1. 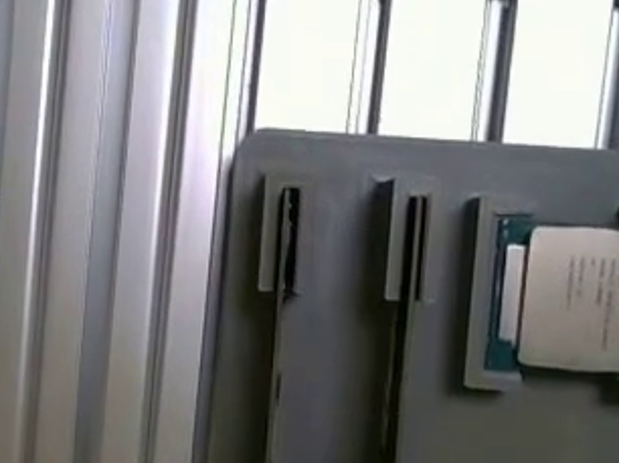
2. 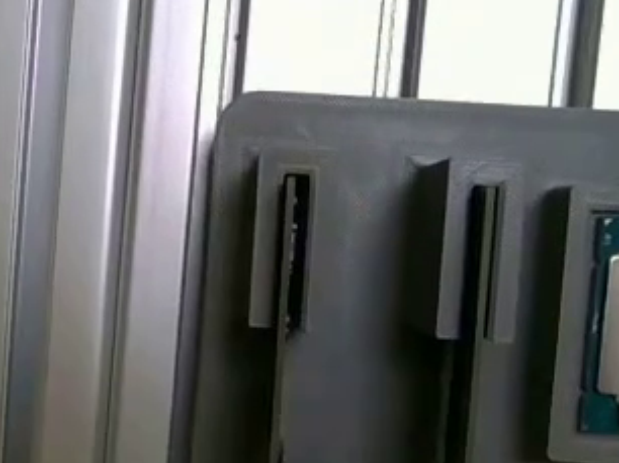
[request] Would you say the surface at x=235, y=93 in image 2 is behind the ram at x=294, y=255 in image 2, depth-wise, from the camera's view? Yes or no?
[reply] yes
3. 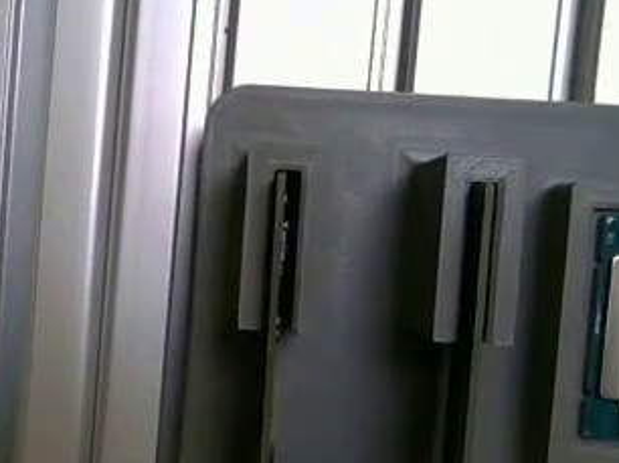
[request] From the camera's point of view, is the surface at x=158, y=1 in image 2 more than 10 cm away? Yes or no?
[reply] yes
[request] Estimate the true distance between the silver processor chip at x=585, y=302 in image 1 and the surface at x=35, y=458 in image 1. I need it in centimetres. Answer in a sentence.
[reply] It comes to 17.7 cm.
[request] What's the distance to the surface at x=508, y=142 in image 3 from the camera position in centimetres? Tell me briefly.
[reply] 17.6 cm, roughly.
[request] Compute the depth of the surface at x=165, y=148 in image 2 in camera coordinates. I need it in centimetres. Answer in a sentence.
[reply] Its depth is about 18.0 cm.
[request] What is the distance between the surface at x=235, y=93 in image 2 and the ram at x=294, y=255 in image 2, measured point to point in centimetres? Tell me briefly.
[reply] roughly 4.7 cm
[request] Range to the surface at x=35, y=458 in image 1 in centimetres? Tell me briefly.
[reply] 24.5 cm or so.
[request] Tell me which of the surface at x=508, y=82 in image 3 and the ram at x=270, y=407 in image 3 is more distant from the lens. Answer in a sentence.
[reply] The surface at x=508, y=82 in image 3 is deeper.
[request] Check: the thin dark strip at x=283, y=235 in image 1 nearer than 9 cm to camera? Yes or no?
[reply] no
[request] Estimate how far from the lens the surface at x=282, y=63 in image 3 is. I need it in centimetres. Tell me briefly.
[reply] Close to 17.7 cm.
